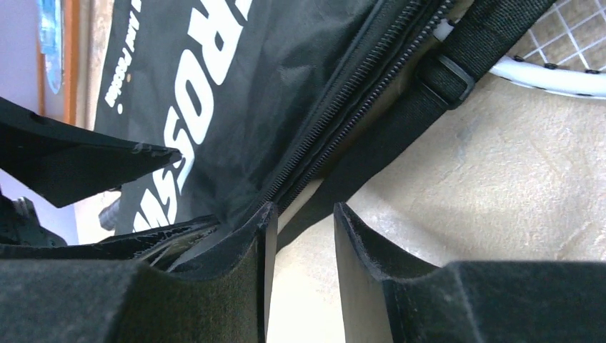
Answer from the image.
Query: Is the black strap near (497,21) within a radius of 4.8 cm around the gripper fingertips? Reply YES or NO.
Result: NO.
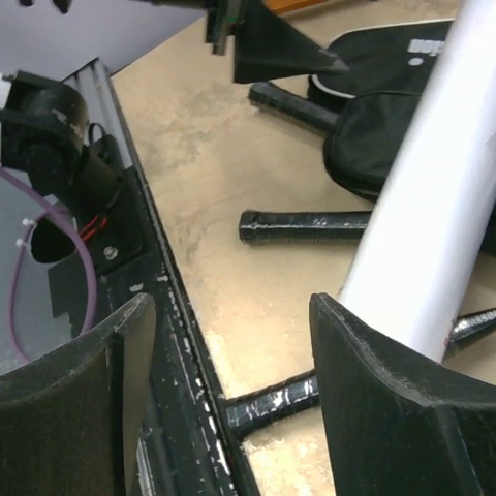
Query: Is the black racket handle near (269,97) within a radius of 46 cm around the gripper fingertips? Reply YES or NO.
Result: YES.
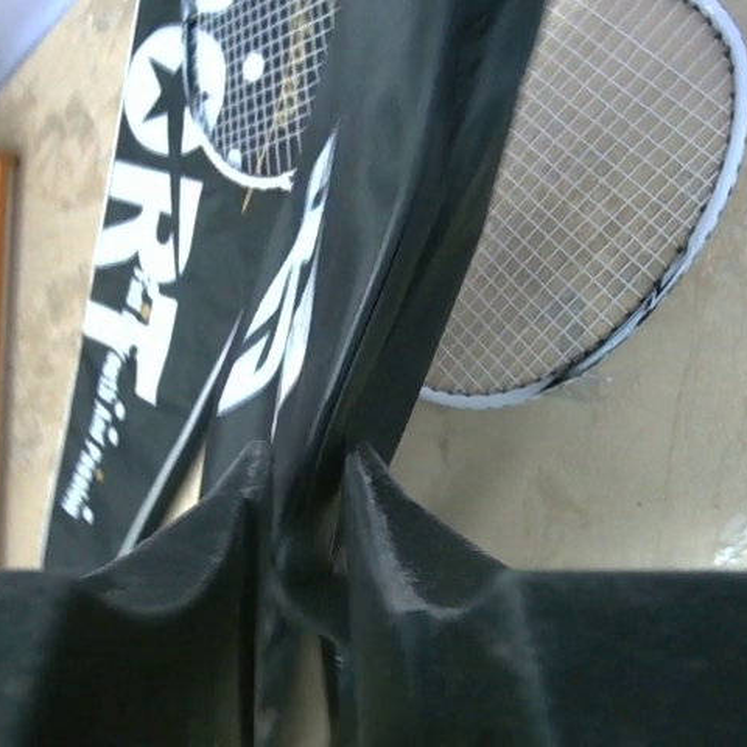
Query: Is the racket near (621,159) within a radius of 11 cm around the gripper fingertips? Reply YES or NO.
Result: NO.
